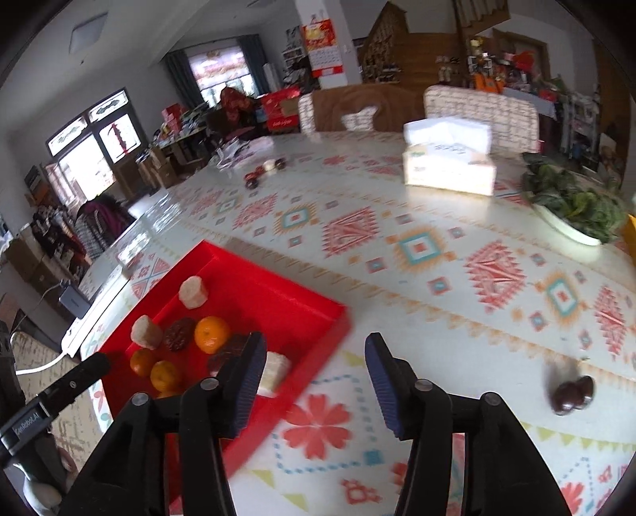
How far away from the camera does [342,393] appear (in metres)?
0.173

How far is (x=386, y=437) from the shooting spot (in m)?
0.140

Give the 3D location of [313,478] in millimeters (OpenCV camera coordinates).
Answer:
(-1, 146, 130)

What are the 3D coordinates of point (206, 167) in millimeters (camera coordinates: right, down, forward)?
(-383, -382, 754)

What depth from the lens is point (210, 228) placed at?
1.341 feet

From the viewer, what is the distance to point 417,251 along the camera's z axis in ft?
0.833

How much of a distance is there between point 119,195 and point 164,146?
53.41 inches

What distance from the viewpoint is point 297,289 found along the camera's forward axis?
21.7 centimetres

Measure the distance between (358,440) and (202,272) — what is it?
0.284 metres

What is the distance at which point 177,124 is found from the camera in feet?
9.935

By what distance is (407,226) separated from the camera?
285 mm

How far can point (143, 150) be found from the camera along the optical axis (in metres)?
3.572

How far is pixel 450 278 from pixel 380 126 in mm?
737

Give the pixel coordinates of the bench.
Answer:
(516, 122)

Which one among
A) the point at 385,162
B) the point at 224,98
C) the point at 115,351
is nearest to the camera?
the point at 115,351

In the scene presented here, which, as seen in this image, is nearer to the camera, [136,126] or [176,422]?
[176,422]

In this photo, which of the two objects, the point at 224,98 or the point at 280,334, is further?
the point at 224,98

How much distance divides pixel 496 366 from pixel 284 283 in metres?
0.205
